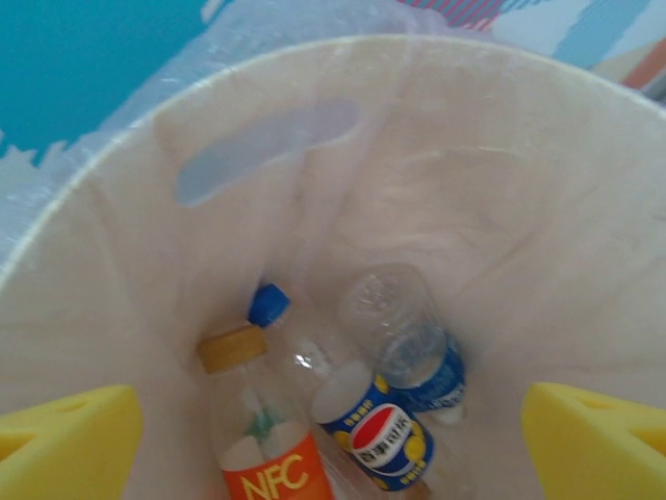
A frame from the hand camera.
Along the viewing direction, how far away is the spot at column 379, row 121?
About 180 mm from the camera.
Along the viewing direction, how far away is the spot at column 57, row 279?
About 116 mm from the camera.
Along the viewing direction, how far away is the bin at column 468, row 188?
About 216 mm from the camera.
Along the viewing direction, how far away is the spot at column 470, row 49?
About 152 mm from the camera.
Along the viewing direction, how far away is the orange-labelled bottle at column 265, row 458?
About 235 mm from the camera.
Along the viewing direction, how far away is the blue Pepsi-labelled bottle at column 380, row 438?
About 279 mm from the camera.
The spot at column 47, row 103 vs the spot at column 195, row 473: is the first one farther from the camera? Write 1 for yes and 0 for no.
0
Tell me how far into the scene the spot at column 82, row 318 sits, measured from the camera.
Close to 131 mm.
